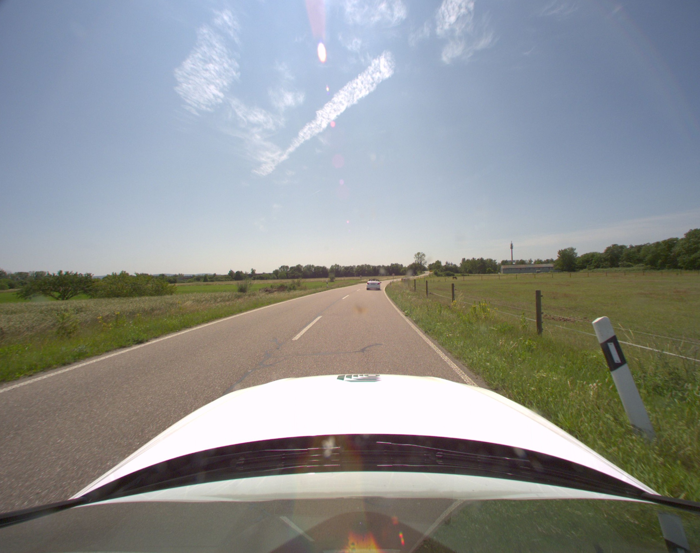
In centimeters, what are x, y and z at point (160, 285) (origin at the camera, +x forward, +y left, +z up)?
(3341, 2476, -128)

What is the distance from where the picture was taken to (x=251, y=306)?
12827mm

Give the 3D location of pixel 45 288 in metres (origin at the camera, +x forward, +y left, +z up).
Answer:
(29.64, 35.01, -1.50)

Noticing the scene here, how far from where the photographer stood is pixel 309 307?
13.1 m

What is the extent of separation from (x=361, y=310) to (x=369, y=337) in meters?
5.42

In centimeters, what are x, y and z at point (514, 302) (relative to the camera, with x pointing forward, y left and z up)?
(1962, -1194, -204)

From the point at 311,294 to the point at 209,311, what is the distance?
12703mm

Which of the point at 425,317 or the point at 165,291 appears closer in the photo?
the point at 425,317

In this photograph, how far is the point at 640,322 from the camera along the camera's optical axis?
1172cm

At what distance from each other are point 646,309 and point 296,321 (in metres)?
20.6

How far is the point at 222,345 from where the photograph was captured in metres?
5.83

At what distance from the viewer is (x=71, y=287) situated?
31.4m

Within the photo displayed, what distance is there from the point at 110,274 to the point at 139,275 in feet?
10.7

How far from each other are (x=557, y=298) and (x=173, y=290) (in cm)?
4404

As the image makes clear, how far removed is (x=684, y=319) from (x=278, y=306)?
1987 cm

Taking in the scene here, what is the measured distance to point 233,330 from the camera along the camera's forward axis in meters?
7.35

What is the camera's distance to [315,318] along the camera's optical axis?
31.4 feet

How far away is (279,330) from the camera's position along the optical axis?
753 centimetres

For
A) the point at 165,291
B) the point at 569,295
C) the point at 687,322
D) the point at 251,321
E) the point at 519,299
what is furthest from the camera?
the point at 165,291

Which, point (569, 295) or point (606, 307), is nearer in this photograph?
point (606, 307)

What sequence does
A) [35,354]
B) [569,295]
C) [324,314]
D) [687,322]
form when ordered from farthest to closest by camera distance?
[569,295] > [687,322] > [324,314] > [35,354]

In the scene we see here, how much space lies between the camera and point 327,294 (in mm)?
22272
